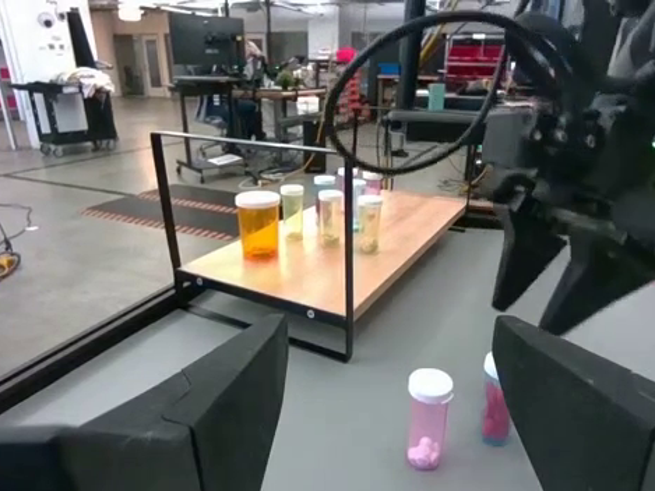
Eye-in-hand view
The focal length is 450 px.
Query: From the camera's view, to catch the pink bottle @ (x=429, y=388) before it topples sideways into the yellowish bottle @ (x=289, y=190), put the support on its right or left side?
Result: left
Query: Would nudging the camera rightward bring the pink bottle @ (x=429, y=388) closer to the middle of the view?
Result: yes
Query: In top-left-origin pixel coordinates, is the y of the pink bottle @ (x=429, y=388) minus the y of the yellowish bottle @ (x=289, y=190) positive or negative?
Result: positive
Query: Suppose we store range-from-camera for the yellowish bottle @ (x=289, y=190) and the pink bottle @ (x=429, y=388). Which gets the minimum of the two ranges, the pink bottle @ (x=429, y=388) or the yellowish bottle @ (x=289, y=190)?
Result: the pink bottle
